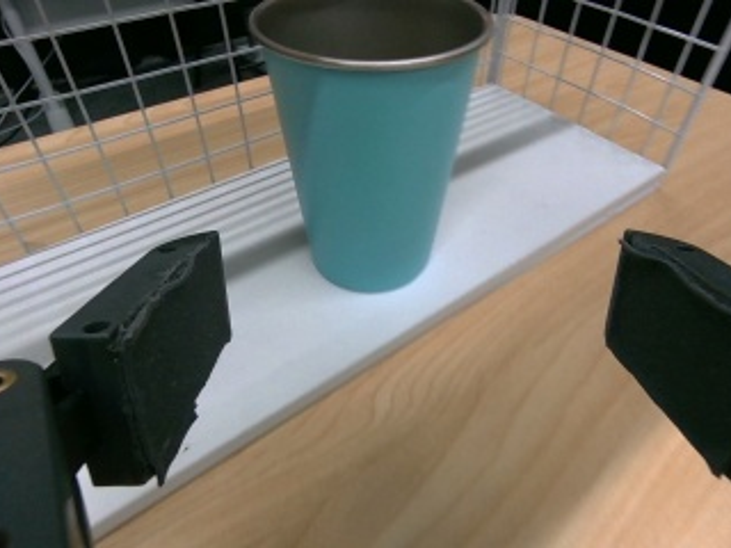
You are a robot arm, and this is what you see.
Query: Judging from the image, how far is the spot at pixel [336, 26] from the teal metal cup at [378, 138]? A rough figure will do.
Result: 0.07 metres or so.
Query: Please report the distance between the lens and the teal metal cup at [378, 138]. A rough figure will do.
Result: About 0.18 metres.
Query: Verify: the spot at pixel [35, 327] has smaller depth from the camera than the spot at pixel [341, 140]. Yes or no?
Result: No.
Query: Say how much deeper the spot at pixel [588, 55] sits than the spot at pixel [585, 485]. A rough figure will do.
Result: Close to 0.30 metres.
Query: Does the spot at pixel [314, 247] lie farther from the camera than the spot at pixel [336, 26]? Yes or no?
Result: Yes.
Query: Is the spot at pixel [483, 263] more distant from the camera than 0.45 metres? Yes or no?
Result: No.
